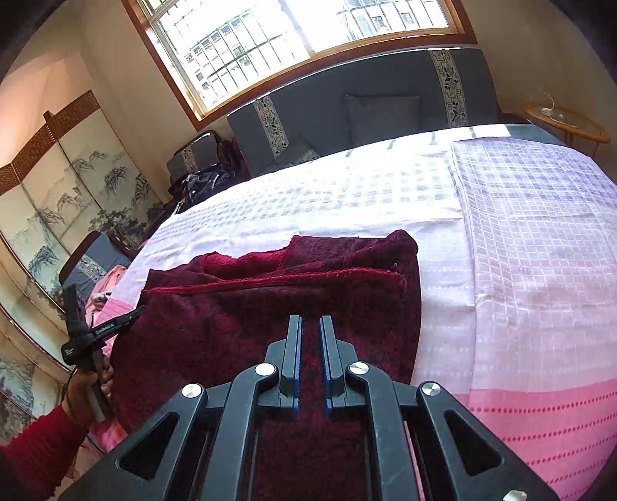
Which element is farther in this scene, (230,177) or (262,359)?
(230,177)

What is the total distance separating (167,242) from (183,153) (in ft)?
4.080

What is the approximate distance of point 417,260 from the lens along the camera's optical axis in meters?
0.187

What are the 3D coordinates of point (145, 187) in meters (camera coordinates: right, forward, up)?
(-1.436, 1.706, 0.680)

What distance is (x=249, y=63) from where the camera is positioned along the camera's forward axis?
122.2 cm

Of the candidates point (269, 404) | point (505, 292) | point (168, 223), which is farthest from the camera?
point (168, 223)

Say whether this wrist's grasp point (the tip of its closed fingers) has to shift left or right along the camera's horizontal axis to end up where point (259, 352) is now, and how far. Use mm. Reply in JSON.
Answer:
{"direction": "left", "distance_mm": 39}

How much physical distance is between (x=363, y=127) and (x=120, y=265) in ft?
5.593

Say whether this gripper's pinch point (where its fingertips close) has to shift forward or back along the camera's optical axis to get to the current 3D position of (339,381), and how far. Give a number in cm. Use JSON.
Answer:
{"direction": "back", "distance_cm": 5.5}

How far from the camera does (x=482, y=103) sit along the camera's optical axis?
723 millimetres

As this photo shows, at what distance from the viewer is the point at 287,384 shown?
0.075 meters

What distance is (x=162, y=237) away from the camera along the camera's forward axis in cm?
69.6

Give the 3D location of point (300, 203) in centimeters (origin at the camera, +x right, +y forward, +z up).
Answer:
(-1.2, 41.5, 10.7)

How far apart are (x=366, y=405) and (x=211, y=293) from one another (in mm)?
204

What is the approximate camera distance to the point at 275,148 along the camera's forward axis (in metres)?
1.286

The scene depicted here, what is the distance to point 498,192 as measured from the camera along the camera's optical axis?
0.761 ft

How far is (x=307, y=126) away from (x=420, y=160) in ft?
3.219

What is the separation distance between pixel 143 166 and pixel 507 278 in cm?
237.1

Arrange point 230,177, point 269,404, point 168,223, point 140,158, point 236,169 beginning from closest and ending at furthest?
point 269,404, point 168,223, point 230,177, point 236,169, point 140,158

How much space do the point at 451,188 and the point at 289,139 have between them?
116.0 cm

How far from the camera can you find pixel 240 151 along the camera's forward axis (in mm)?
1352

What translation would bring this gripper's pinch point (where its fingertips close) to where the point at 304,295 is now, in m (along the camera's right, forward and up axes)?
(-0.003, 0.059, 0.012)

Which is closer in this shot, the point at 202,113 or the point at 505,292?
the point at 505,292

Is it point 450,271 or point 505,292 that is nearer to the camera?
point 505,292

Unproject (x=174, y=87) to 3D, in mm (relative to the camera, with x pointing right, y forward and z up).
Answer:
(-983, 1201, 1304)

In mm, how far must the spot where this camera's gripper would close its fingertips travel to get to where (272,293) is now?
77

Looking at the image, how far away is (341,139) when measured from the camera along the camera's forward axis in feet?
3.707
